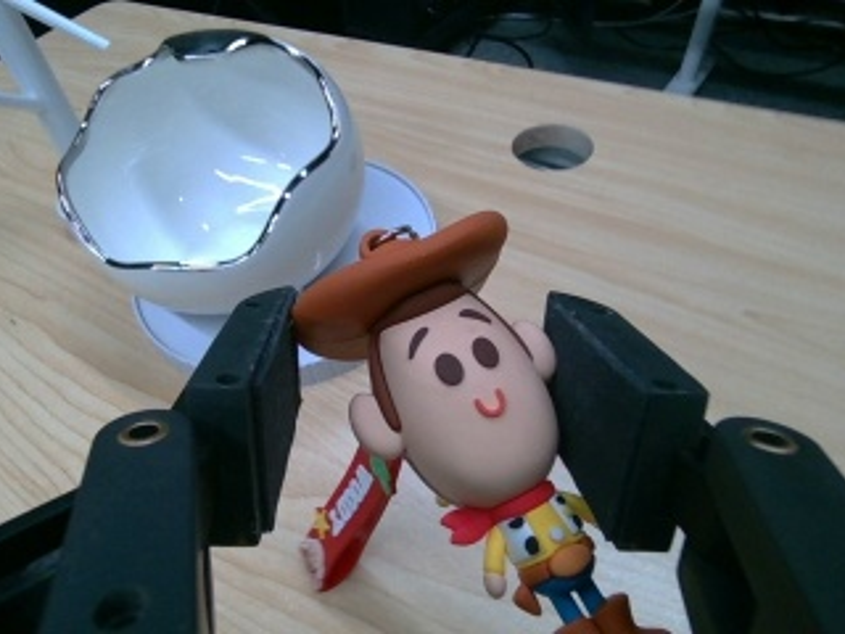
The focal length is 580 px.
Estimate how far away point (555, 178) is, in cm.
34.0
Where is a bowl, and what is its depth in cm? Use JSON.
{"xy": [209, 175], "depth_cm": 31.1}
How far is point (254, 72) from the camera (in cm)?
27.2
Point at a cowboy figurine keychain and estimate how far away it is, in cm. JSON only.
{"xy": [368, 307], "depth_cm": 9.5}
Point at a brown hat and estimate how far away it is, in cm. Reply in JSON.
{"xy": [405, 265], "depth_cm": 9.2}
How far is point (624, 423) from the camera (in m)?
0.075
